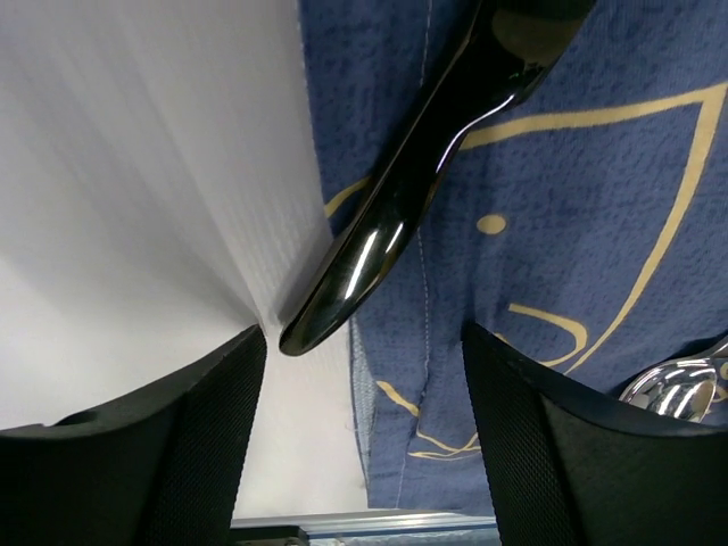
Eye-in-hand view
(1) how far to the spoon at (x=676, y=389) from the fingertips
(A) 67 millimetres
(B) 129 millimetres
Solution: B
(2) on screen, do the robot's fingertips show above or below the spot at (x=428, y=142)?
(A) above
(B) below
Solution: B
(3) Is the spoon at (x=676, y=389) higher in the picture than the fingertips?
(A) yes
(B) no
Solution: B
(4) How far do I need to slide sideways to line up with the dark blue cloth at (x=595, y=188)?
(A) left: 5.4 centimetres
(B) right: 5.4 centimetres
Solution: B
